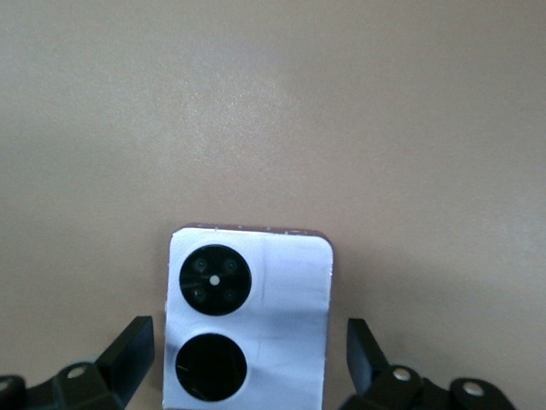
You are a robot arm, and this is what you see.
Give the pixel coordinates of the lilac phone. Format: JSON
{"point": [248, 320]}
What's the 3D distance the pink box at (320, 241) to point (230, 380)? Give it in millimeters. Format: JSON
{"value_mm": null}
